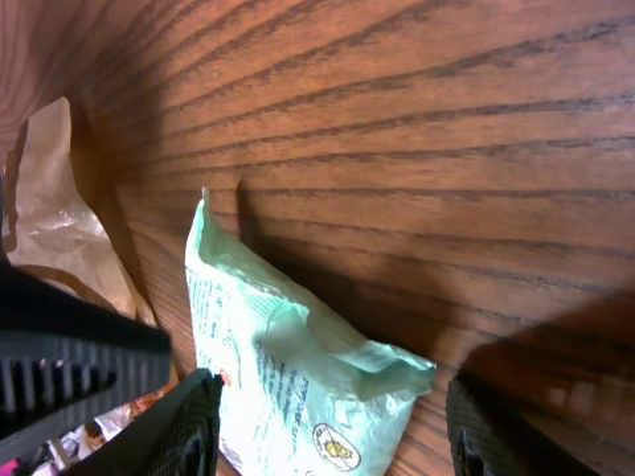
Can you tell how far point (279,117) is from the camera? Round it.
around 11cm
Tell me how far it is between point (629,85) and point (405,263). Round it.
around 5cm
Checking: how far is point (413,253) from my camera right now? Round it.
around 9cm
Compared with point (3,86), is point (629,85) farther from the camera? Reply YES or NO.
NO
distance from camera to point (576,111)? Round it.
around 6cm
